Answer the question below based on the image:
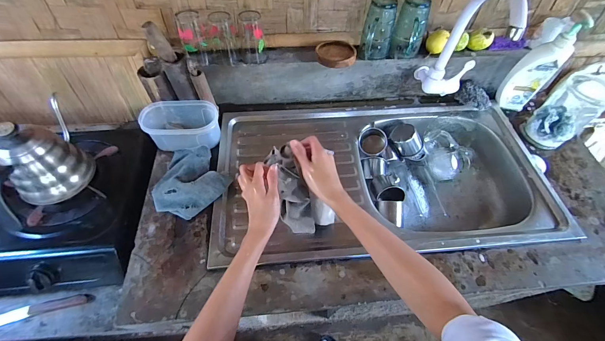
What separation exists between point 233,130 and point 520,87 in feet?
2.44

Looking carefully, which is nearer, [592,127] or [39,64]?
[39,64]

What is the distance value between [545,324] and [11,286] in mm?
1965

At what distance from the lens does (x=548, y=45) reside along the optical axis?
0.65m

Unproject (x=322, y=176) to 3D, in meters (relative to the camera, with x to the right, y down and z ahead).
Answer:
(0.032, 0.009, 0.437)

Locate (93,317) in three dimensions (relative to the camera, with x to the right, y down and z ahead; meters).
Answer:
(-0.427, 0.300, 0.570)

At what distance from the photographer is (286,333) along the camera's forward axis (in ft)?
4.00

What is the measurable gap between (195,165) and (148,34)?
0.27 meters

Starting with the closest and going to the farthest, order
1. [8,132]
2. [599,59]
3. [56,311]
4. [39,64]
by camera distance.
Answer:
[8,132], [56,311], [39,64], [599,59]

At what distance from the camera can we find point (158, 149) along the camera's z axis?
672 millimetres

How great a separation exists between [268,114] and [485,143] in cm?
59.1

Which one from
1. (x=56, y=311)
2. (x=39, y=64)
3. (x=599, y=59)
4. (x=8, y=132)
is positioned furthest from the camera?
(x=599, y=59)

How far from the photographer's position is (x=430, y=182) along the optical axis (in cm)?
73.7

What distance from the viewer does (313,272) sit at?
52.4cm

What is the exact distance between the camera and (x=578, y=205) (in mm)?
614

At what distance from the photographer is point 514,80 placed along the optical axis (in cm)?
71.2

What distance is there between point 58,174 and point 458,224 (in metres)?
0.91

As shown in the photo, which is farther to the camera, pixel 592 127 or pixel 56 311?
pixel 592 127

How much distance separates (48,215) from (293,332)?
1.01 metres

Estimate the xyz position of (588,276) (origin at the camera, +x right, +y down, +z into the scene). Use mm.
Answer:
(548, 204, 534)

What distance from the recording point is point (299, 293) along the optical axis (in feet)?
1.64

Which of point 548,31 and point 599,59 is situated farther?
point 599,59

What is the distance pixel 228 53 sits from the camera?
26.40 inches
